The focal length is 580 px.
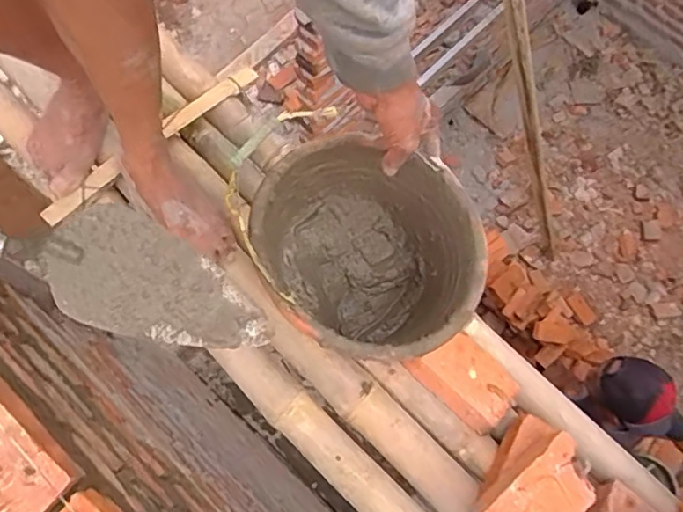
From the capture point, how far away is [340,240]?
2.751 feet

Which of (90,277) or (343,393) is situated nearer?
(90,277)

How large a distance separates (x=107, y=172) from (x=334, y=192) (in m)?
0.365

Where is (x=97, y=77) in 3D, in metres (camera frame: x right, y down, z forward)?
(-0.276, -0.201, 0.642)

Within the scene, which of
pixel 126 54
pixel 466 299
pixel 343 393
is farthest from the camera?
pixel 343 393

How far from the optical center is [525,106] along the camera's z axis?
263.0cm

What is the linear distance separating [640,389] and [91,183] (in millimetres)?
1547

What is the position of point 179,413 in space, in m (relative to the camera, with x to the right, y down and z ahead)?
(-0.414, 0.404, 1.472)

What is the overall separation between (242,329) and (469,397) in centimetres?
44.0

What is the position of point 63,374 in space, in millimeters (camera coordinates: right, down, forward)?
(-419, 178, 862)

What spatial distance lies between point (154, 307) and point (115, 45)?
0.290m

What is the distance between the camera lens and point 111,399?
957 millimetres

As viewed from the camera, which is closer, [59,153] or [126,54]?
[126,54]

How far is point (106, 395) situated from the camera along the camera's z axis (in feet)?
3.143

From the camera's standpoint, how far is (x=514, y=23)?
2.345 meters

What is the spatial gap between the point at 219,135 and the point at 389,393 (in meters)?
0.504

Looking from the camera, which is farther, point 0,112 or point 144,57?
point 0,112

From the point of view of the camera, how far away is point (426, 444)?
2.677 ft

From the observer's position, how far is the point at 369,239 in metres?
0.843

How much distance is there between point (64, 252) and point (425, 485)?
57.0 cm

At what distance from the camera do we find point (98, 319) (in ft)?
1.465

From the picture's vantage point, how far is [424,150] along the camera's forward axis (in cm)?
72.1

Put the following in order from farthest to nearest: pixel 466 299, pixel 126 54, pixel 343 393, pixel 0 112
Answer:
pixel 0 112 → pixel 343 393 → pixel 466 299 → pixel 126 54
